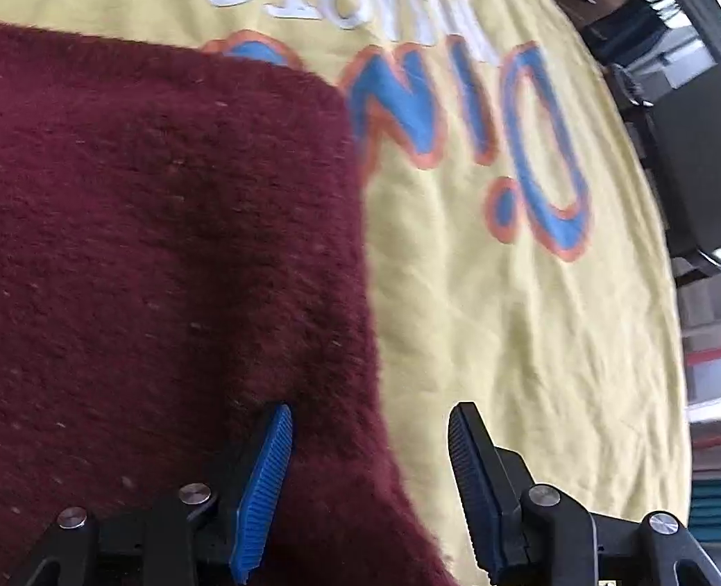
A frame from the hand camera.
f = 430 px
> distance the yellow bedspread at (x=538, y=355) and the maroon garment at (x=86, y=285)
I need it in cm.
Somewhere around 26.3 centimeters.
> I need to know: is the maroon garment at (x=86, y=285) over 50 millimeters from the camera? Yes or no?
yes
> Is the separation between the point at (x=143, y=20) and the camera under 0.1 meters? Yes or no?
no
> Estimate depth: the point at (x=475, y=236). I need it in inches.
Its depth is about 10.4 inches.
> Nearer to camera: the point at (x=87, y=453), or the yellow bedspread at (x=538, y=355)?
Should be the point at (x=87, y=453).
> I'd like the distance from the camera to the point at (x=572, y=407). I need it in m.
I'd estimate 0.278 meters.
